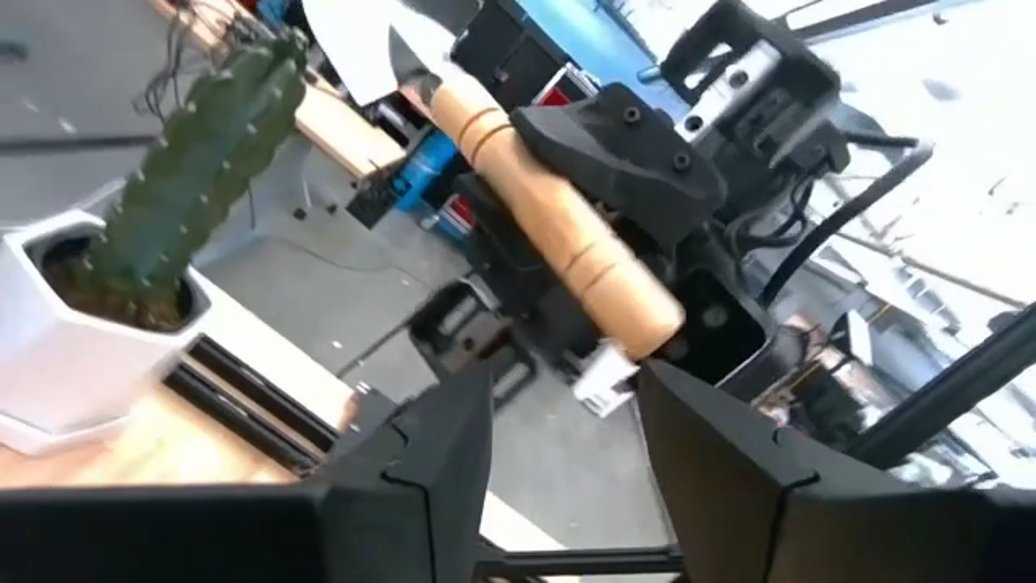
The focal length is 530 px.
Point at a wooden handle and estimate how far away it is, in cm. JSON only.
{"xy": [635, 310], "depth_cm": 12.3}
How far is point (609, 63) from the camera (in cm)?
440.7
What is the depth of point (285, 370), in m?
0.662
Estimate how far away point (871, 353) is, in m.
4.514
